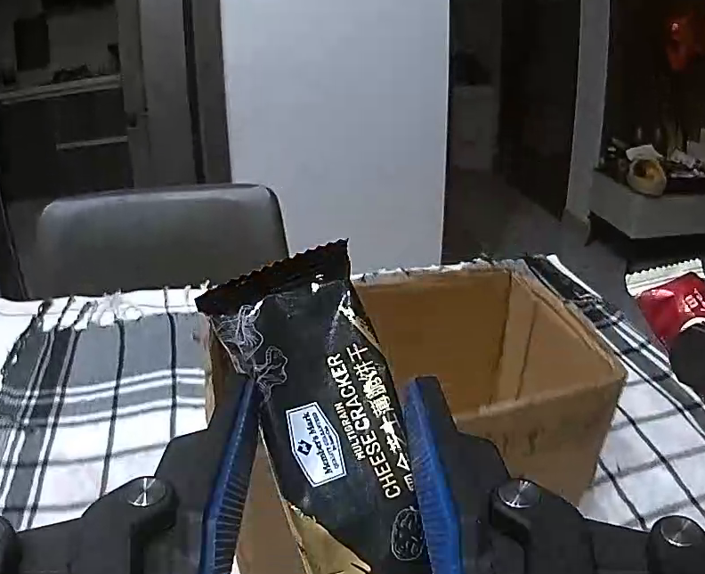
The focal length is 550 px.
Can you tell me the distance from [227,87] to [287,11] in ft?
0.820

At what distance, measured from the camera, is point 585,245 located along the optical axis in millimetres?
2582

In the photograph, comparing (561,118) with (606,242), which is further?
(561,118)

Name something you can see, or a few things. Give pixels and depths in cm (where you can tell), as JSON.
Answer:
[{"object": "open cardboard box", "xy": [525, 387]}, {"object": "black cheese cracker packet", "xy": [329, 440], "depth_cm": 12.1}]

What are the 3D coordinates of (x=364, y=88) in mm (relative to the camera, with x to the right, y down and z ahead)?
(34, -517, 1369)

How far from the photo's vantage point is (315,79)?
4.379 feet

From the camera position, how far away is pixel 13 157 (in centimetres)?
296.8

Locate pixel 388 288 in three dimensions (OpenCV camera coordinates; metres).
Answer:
(0.026, 0.001, 0.390)

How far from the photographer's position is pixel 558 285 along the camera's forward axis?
27.50 inches

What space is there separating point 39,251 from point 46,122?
2839mm

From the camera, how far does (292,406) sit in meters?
0.123

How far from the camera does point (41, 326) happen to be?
24.03 inches

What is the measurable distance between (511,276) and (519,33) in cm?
318.5

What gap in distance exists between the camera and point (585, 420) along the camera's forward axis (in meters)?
0.292

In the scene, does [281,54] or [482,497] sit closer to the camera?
[482,497]

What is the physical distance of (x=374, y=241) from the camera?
5.203ft

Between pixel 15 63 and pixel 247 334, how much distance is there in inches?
155.58

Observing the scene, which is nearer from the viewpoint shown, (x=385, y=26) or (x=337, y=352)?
(x=337, y=352)
